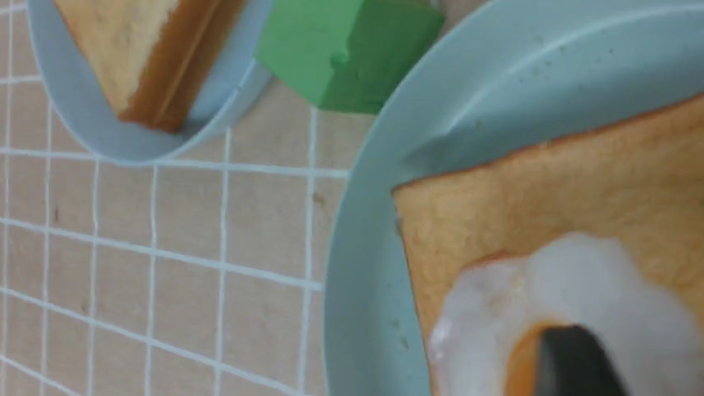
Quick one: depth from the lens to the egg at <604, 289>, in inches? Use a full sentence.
From the lens, the egg at <604, 289> is about 5.4 inches away.

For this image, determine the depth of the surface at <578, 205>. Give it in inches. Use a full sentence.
The surface at <578, 205> appears at a camera distance of 6.5 inches.

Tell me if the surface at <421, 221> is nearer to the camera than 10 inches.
Yep

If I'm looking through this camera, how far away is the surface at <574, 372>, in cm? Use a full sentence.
The surface at <574, 372> has a depth from the camera of 9.7 centimeters.

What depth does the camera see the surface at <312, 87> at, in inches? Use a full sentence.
From where the picture was taken, the surface at <312, 87> is about 8.4 inches away.

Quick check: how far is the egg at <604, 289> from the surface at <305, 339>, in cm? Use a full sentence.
The Euclidean distance from the egg at <604, 289> to the surface at <305, 339> measures 14.8 centimeters.

